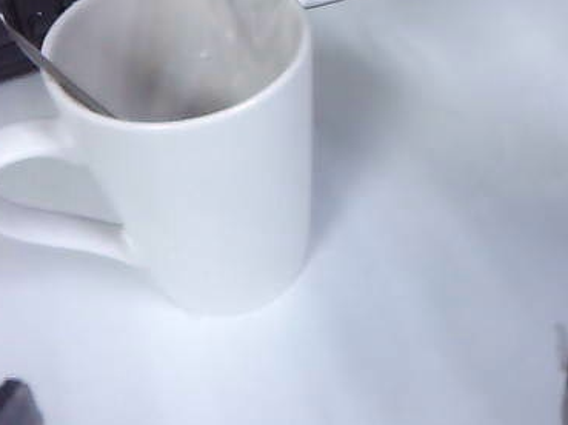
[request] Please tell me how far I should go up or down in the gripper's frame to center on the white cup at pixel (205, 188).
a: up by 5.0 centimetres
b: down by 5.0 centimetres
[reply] b
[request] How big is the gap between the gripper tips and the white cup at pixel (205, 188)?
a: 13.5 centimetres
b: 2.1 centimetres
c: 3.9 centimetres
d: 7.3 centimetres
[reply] a
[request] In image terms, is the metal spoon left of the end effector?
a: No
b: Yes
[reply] b
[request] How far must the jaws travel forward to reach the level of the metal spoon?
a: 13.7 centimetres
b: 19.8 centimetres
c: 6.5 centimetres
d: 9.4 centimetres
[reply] a
